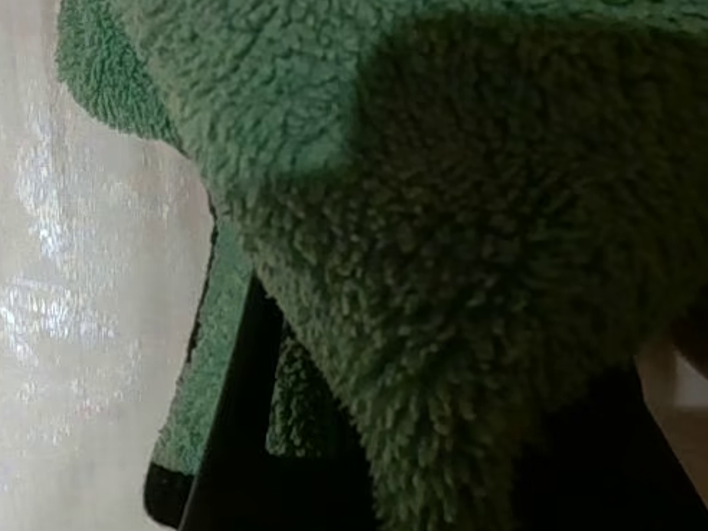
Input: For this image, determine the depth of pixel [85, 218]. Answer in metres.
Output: ~0.221 m
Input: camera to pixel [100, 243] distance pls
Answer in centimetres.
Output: ~22.2 cm
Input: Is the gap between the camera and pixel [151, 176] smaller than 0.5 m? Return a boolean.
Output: true
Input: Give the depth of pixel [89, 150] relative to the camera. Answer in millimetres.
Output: ~222 mm
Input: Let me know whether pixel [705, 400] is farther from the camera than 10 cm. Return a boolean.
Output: true
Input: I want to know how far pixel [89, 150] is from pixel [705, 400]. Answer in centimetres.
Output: ~16.9 cm
